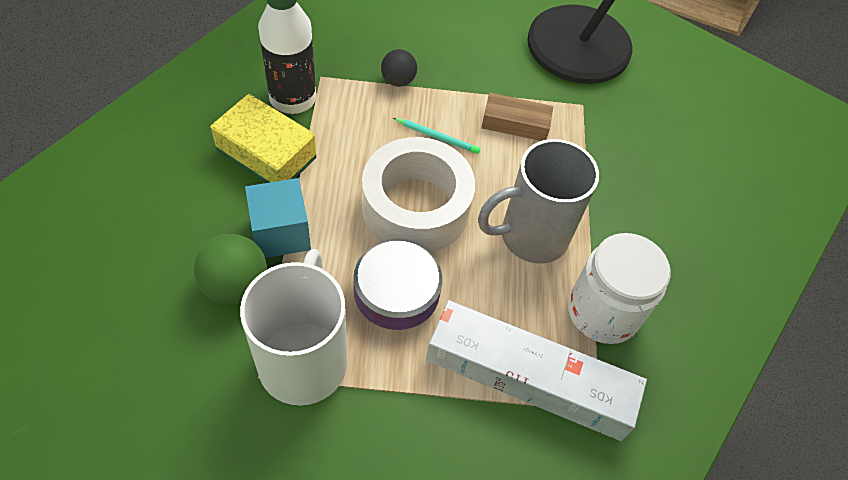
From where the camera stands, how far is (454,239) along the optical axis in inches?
29.74

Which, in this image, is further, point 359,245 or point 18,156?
point 18,156

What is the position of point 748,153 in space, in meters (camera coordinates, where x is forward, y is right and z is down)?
(0.857, 0.381, -0.102)

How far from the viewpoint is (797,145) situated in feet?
2.853

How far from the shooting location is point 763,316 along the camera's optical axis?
0.743 metres

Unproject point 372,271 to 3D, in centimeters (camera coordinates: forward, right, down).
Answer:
(69.4, -4.9, 3.0)

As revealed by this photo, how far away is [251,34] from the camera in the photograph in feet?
2.954

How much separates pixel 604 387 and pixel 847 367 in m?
1.140

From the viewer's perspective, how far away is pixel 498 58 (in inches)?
35.83

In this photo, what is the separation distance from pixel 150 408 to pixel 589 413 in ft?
1.271

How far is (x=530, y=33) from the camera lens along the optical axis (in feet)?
3.006

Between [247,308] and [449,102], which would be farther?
[449,102]

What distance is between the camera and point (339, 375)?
0.650 meters

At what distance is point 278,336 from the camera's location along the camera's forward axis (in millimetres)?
685

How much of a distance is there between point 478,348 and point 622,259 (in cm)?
15.1

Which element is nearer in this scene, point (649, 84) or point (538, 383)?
point (538, 383)

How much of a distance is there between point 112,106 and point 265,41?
0.688 feet
